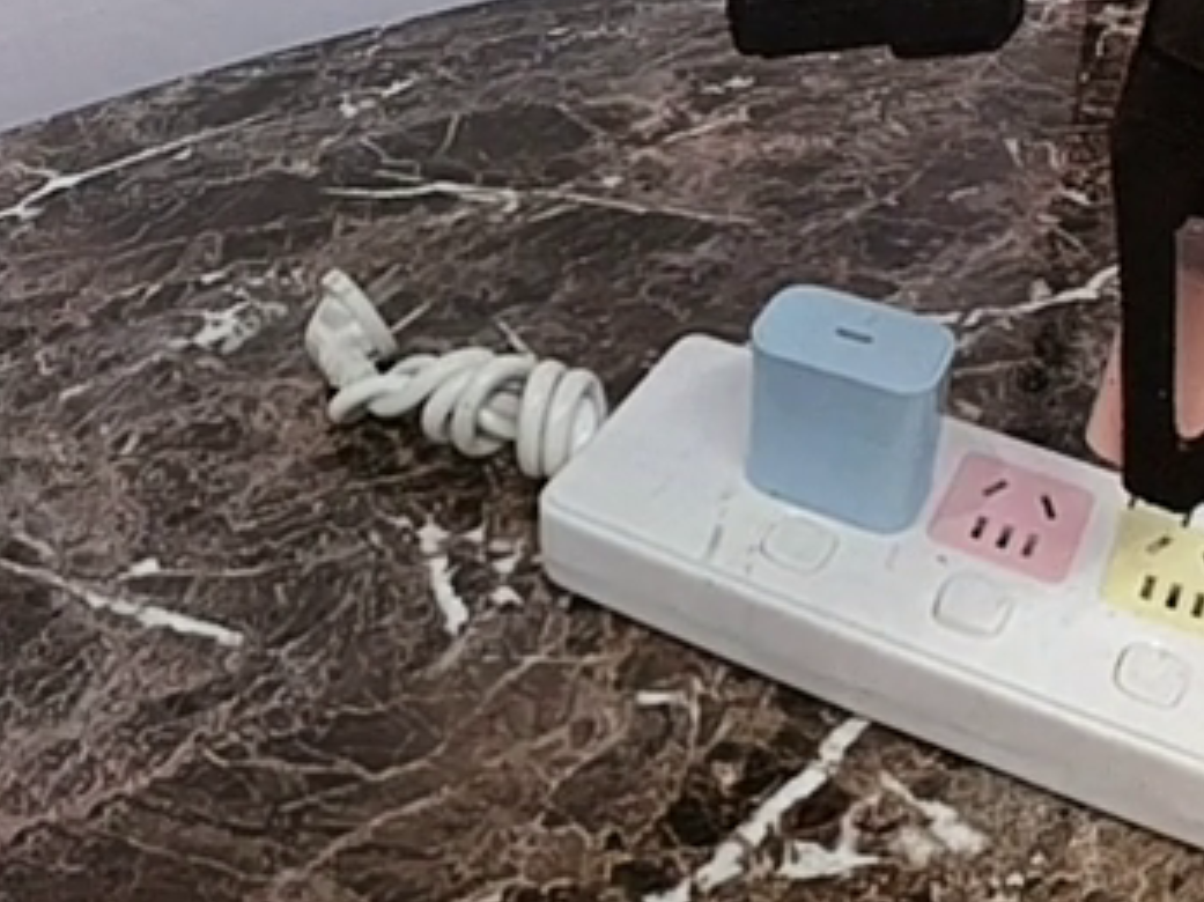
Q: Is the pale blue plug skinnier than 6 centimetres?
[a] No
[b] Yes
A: b
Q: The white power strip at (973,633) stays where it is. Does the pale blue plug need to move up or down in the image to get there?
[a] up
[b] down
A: b
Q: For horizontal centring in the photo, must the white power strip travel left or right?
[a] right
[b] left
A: b
